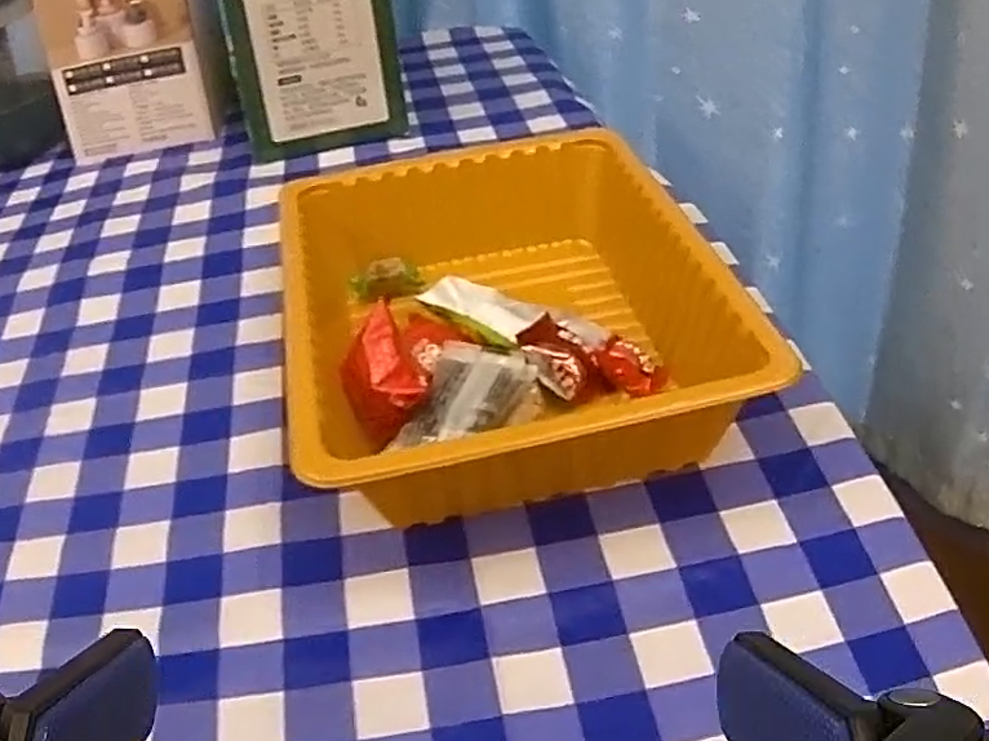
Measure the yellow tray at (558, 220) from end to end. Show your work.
Actual size ~ 21.7 cm
Edges: (286, 365), (734, 279)
Apparent size = sqrt((734 - 286)**2 + (365 - 279)**2) = 456 px
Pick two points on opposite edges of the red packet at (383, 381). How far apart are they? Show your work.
Actual size ~ 5.0 cm
Edges: (356, 334), (406, 420)
Apparent size = sqrt((406 - 356)**2 + (420 - 334)**2) = 99 px
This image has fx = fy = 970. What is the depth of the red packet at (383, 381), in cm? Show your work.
Depth = focal length * actual size / apparent size = 970 * 5.0 / 99 = 49.0 cm
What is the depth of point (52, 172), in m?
0.820
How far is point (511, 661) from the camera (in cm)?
37.9
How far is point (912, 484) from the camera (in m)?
1.372
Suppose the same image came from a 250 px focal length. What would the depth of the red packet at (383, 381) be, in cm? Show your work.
Depth = focal length * actual size / apparent size = 250 * 5.0 / 99 = 12.6 cm
